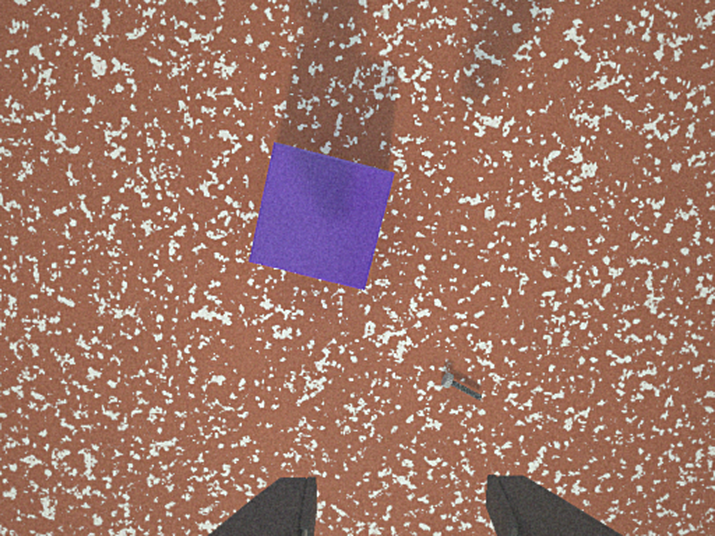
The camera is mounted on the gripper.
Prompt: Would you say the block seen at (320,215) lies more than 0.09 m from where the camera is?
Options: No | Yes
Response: Yes

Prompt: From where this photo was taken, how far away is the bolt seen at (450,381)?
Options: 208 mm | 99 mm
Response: 208 mm

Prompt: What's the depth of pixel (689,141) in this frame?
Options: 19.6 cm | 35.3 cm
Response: 19.6 cm

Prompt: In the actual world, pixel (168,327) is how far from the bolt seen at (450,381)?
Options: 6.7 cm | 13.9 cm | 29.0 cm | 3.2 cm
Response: 13.9 cm

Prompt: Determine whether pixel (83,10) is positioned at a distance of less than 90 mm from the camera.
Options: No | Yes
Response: No

